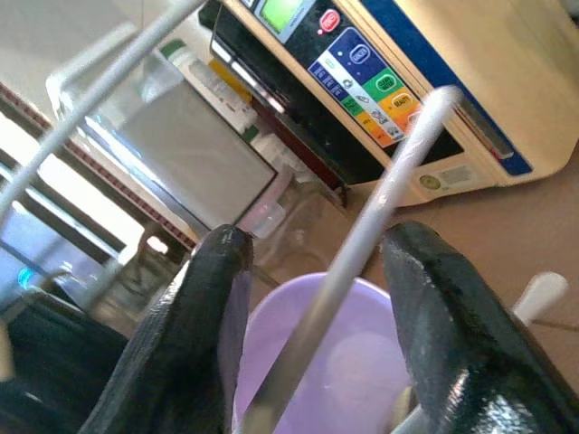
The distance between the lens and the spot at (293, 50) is 306 mm.
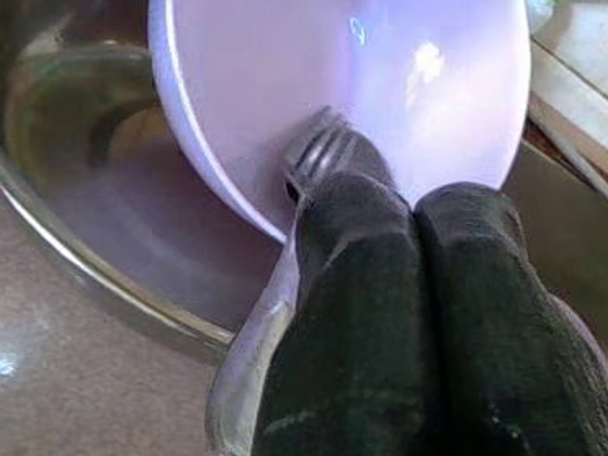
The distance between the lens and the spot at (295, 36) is 233 mm.
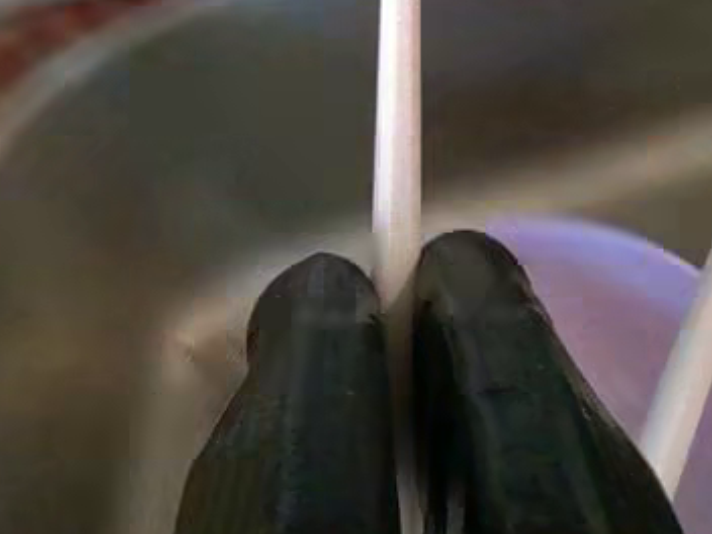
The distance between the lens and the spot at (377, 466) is 63 mm.
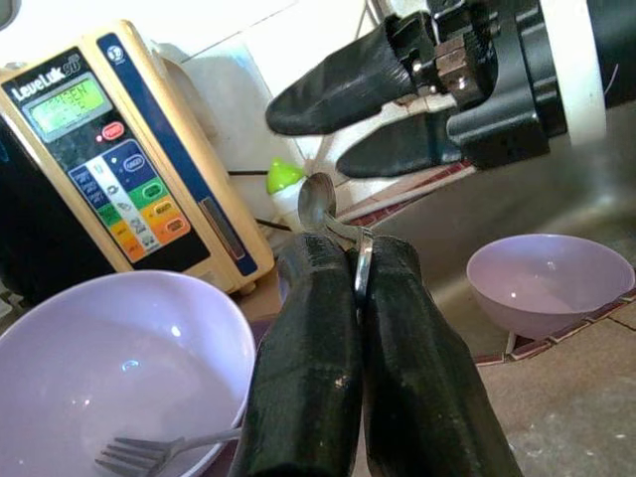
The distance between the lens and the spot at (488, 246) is 444 mm.
